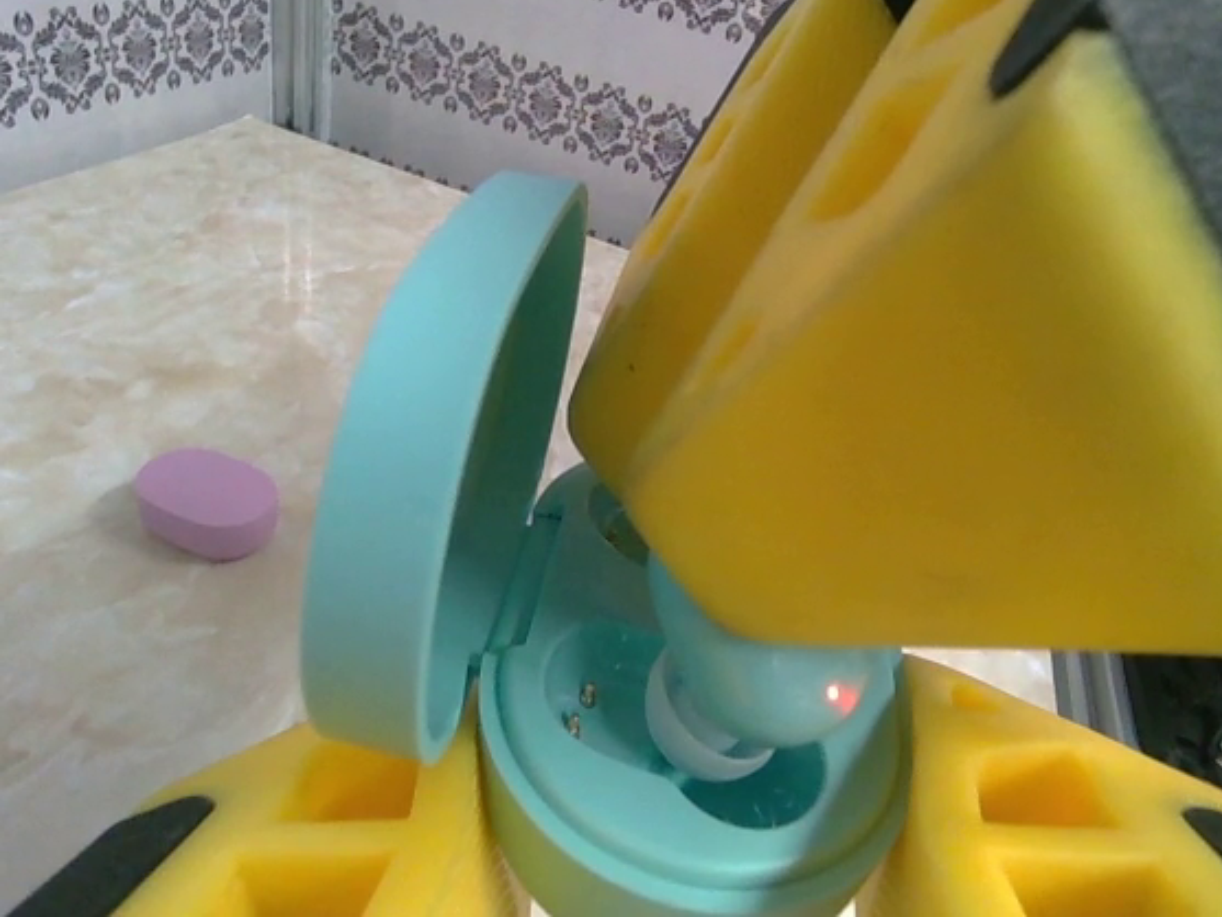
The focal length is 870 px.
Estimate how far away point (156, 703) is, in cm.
31.0
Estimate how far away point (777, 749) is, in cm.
7.8
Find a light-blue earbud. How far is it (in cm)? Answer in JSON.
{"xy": [768, 698], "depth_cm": 6.9}
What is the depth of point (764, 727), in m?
0.070
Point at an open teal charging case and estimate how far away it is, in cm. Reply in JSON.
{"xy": [420, 525], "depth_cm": 6.0}
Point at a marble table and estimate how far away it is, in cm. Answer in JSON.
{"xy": [132, 303], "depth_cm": 50.0}
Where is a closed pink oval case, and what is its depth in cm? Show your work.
Pixel: (209, 501)
Endpoints: (136, 475), (273, 529)
Span in pixels = √((273 − 136)² + (529 − 475)²) = 147 px
Actual span ≈ 6.1 cm
Distance from the camera = focal length × actual span / span in pixels = 870 × 6.1 / 147 = 36.1 cm
